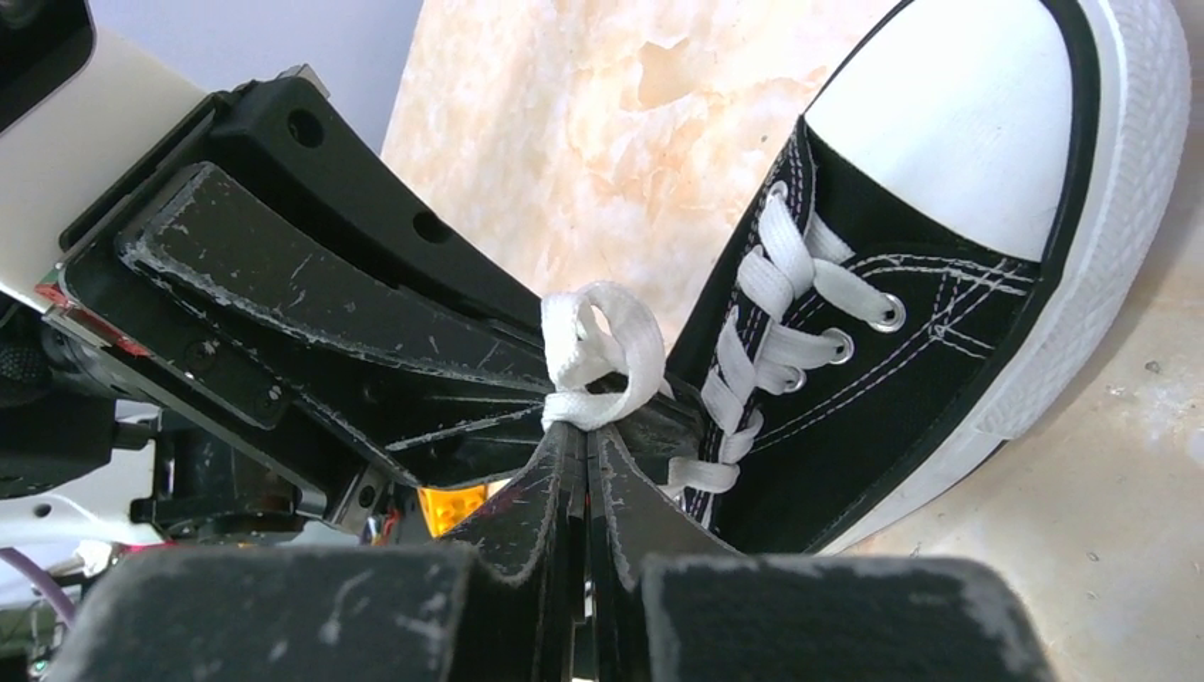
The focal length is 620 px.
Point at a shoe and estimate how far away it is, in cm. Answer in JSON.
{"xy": [926, 269], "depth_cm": 13.1}
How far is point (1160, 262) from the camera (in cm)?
12.8
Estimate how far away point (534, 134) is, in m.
0.338
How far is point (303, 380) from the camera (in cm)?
14.1
